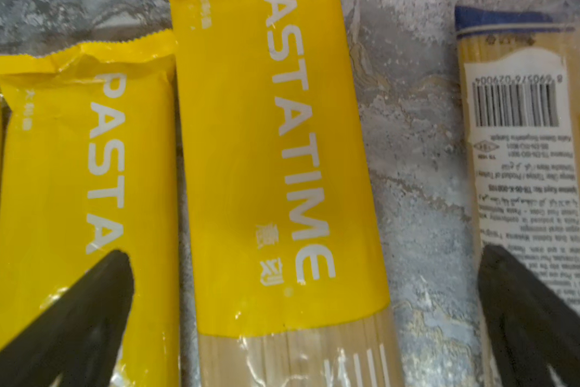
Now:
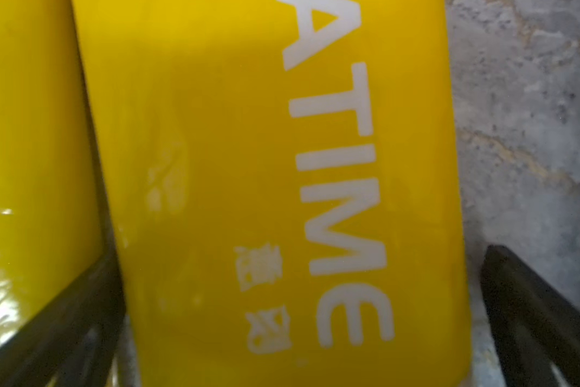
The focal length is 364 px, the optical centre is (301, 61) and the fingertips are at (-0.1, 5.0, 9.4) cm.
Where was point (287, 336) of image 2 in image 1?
[281, 275]
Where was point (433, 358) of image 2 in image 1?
[358, 290]
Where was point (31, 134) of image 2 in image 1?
[154, 176]
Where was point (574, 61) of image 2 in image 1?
[437, 135]
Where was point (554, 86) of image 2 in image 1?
[428, 149]
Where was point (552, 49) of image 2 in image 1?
[424, 128]
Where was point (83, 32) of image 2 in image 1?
[183, 124]
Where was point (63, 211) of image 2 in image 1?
[164, 220]
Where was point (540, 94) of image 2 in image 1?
[421, 154]
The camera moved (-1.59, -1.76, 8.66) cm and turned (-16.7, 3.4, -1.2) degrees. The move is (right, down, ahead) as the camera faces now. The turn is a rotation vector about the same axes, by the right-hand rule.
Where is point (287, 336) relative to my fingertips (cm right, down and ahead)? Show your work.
Match in image 1: (281, 275)
Lens distortion: small
Corrected for the turn = (281, 275) rotated by (16.7, -3.4, 1.2) degrees = (260, 150)
Disparity in y = 150 - 336 = -186 px
Pixels from centre = 150 - 61 = 89 px
Depth = (focal length × move down - pixels from centre × move ahead) / disparity = (364 × (-1.76) - 89 × 8.66) / (-186) = (-640.64 - 770.74) / (-186) = -1411.38 / (-186) = 7.6 cm
Right of the camera ≈ -0.3 cm
Down from the camera ≈ 5.4 cm
Offset = (right, down, depth) - fingertips = (-0.3, 5.4, 7.6) - (-0.1, 5.0, 9.4) = (-0.2, 0.4, -1.8) cm
Would closing now pinch that exact spot? yes
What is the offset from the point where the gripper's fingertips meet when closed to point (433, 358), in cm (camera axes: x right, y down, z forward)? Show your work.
Match in image 1: (358, 290)
Lens distortion: small
Corrected for the turn = (358, 290) rotated by (16.7, -3.4, 1.2) degrees = (327, 162)
Disparity in y = 162 - 358 = -196 px
Pixels from centre = 162 - 61 = 101 px
Depth = (focal length × move down - pixels from centre × move ahead) / disparity = (364 × (-1.76) - 101 × 8.66) / (-196) = (-640.64 - 874.66) / (-196) = -1515.3 / (-196) = 7.7 cm
Right of the camera ≈ 2.9 cm
Down from the camera ≈ 6.0 cm
Offset = (right, down, depth) - fingertips = (2.9, 6.0, 7.7) - (-0.1, 5.0, 9.4) = (3.0, 1.0, -1.7) cm
Would closing now pinch that exact spot? maybe
